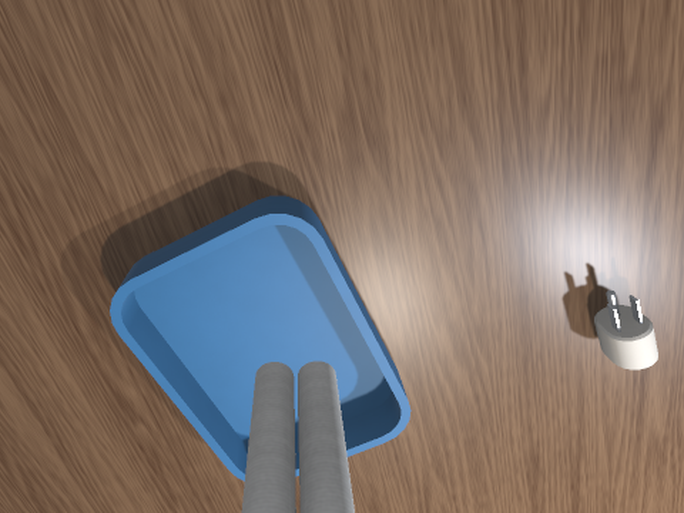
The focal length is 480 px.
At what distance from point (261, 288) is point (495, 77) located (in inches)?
6.69

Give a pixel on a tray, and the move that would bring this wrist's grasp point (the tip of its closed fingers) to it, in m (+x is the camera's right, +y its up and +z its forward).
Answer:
[257, 324], offset (-0.044, -0.014, 0.199)

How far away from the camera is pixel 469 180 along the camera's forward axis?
27.3 cm

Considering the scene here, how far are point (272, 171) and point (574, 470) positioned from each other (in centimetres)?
32.8

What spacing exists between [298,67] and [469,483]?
1.078ft

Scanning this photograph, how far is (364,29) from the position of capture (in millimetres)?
233

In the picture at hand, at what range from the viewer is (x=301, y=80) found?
0.239 metres

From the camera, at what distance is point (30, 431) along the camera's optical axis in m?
0.314

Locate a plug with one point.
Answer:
(626, 334)

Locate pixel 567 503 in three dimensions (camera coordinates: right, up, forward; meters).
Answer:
(0.179, -0.198, 0.403)

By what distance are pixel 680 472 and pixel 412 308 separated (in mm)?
273

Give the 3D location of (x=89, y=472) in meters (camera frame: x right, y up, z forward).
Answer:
(-0.187, -0.159, 0.336)

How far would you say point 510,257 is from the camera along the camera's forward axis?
0.976 ft

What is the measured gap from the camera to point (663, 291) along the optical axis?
32.1cm

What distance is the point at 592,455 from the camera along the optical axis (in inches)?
15.00

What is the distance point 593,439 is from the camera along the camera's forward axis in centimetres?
37.4
